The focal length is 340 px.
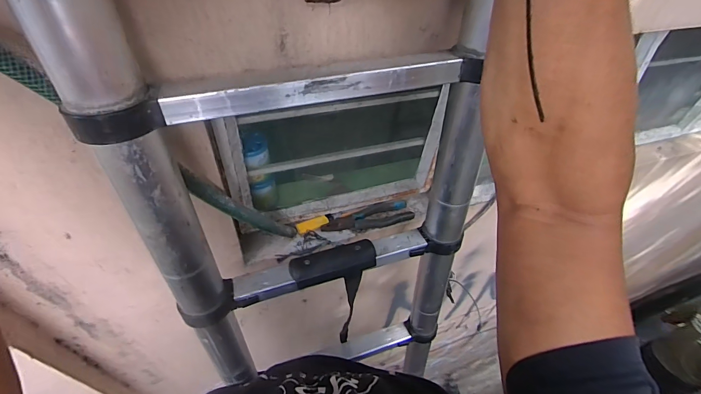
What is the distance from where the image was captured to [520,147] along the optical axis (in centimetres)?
24.5

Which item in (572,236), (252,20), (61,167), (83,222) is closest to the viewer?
(572,236)

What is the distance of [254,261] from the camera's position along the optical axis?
0.66m

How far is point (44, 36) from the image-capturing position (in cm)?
24.4

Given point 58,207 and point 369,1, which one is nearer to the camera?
point 369,1

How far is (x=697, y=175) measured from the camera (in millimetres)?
1190

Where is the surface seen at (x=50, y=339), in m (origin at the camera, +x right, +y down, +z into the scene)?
(-0.512, 0.243, 0.579)

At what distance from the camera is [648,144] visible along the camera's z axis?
1047 millimetres

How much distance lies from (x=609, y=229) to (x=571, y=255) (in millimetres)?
41

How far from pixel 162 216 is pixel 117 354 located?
577 mm

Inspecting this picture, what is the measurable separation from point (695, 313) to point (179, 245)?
2.83 m

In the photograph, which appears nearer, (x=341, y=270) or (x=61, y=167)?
(x=61, y=167)

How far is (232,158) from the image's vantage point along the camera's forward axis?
554mm

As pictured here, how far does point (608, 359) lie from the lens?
8.06 inches

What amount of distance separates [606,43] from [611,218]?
4.86 inches

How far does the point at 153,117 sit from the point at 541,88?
1.012ft

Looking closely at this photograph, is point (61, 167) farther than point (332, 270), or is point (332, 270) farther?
point (332, 270)

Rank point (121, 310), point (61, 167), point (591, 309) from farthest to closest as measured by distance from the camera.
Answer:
point (121, 310)
point (61, 167)
point (591, 309)

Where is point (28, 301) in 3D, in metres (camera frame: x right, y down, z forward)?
(-0.497, 0.162, 0.524)

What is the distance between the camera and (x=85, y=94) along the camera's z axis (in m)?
0.27

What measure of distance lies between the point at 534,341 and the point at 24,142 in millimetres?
508

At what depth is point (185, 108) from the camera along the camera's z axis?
311mm

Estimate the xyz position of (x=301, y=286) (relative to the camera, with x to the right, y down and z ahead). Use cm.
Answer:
(-7.3, 13.4, 51.1)
